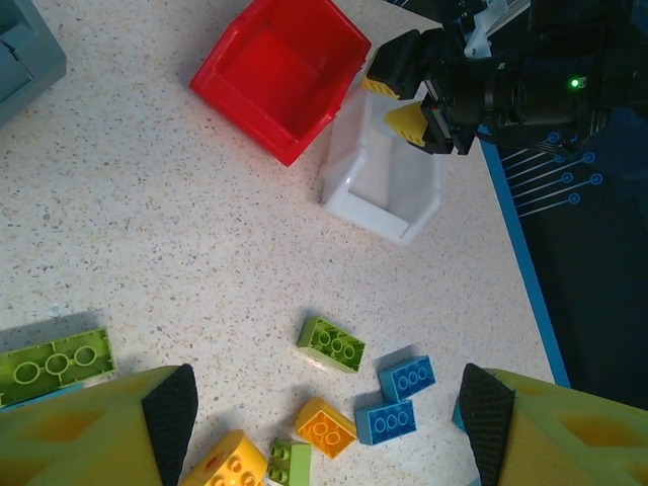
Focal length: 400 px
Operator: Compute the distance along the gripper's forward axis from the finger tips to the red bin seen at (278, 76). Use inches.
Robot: 16.9
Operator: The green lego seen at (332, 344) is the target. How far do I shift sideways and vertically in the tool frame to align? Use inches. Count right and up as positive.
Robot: [0.1, -7.7]
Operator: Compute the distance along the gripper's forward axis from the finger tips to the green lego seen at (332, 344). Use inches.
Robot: 9.2
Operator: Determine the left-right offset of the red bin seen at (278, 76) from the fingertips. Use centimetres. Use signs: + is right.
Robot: -6.2
